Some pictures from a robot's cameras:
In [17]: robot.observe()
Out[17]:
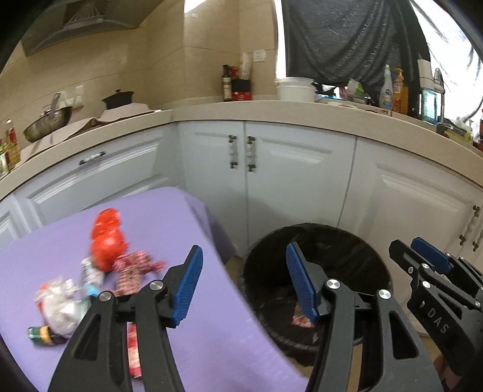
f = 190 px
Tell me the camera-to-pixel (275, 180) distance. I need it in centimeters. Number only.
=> 57.1
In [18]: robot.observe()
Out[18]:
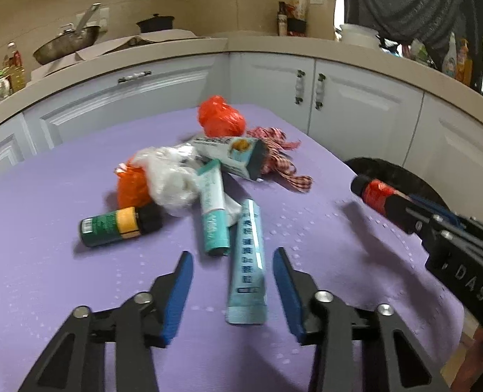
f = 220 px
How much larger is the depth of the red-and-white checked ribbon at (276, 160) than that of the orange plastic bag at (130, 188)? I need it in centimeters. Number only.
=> 4.2
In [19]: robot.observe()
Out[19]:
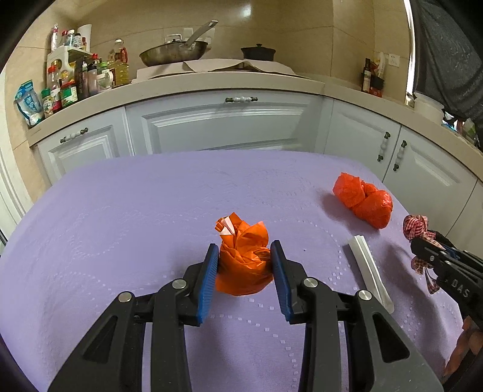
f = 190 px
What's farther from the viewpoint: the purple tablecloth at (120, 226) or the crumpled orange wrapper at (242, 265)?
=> purple tablecloth
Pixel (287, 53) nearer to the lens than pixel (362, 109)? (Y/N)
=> N
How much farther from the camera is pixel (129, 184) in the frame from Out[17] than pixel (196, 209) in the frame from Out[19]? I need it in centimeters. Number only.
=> 45.8
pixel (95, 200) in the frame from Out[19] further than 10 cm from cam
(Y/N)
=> Y
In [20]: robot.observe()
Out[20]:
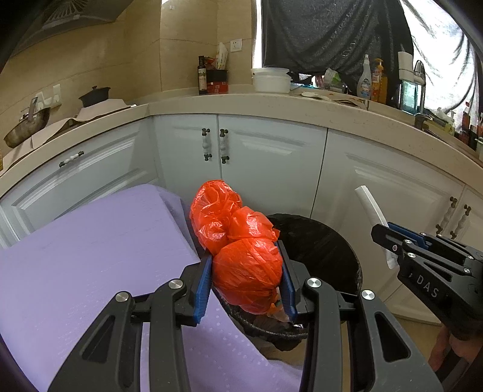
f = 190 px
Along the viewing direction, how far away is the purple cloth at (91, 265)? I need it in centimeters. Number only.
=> 19.4
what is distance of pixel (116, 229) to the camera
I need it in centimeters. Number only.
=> 26.4
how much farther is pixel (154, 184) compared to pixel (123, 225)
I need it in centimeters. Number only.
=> 59.5
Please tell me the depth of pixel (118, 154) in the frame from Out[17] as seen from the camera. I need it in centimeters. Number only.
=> 60.0
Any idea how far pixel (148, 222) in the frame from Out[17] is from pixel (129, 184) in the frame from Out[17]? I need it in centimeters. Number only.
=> 52.8
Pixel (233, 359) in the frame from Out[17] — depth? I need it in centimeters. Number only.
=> 11.1
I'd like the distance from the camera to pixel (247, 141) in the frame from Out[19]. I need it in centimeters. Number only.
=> 69.9
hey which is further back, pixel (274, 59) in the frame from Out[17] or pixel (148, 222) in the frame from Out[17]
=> pixel (274, 59) in the frame from Out[17]
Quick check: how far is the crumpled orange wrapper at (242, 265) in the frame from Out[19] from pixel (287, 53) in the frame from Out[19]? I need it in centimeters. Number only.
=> 131.1
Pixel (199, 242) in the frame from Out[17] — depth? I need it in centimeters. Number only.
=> 24.5
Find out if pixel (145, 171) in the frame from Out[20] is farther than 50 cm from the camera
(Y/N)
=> Y
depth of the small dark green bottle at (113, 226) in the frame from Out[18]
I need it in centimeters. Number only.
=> 14.0
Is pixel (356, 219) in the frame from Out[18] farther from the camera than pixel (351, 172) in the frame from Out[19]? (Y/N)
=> N
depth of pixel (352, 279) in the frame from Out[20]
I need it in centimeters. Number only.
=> 27.4
